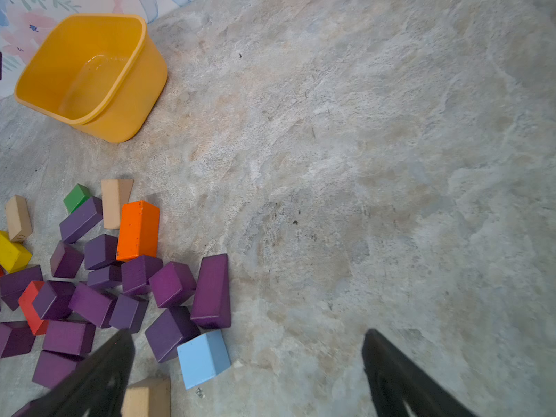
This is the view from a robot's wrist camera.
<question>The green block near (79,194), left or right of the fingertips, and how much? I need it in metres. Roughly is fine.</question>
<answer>0.26 metres left or so.</answer>
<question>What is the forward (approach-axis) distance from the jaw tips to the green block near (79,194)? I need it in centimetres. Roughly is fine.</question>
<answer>26 centimetres more.</answer>
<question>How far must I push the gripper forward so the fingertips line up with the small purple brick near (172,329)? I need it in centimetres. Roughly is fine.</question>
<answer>I'd say 9 centimetres.</answer>
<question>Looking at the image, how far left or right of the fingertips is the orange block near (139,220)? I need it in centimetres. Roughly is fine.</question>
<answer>Probably 14 centimetres left.</answer>
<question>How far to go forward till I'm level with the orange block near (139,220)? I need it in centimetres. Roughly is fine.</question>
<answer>Still 18 centimetres.</answer>
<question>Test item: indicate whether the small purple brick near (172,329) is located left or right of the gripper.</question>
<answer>Looks like left.</answer>
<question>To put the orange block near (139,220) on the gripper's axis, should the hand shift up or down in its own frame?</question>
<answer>You'd move down.</answer>
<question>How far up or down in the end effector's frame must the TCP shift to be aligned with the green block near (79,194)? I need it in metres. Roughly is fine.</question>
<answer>Move 0.05 metres down.</answer>
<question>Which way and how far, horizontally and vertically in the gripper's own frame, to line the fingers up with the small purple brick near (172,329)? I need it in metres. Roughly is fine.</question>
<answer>Shift 0.08 metres left and 0.11 metres down.</answer>
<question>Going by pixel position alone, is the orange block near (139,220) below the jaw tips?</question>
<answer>No.</answer>
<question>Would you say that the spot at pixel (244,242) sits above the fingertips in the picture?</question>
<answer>Yes.</answer>
